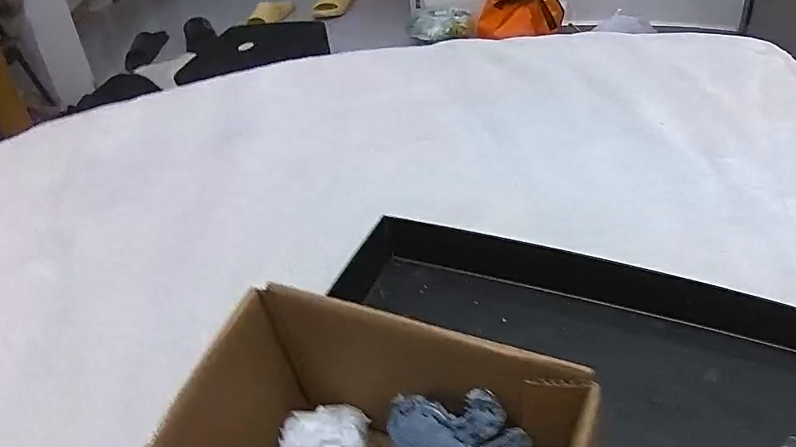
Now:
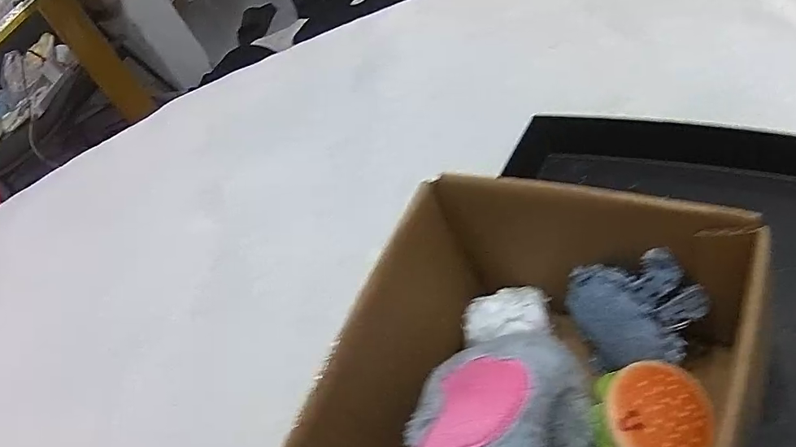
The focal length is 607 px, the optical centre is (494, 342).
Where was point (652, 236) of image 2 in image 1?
[480, 375]
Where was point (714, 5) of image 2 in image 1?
[591, 114]
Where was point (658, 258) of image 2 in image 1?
[482, 399]
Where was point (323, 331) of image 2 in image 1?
[143, 412]
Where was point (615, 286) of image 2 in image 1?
[436, 421]
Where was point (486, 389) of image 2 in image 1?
out of view
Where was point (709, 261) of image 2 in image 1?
[536, 407]
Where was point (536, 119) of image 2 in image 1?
[385, 219]
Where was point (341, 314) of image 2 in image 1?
[162, 397]
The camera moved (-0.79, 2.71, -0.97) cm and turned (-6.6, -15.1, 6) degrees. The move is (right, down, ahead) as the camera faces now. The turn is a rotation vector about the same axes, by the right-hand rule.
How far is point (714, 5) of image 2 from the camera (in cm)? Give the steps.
In image 1: (591, 114)
Lens distortion: too large to triangulate
Depth by eye ≈ 44.3 cm
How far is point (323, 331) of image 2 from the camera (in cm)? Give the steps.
In image 1: (143, 412)
Lens distortion: too large to triangulate
Depth by eye ≈ 37.8 cm
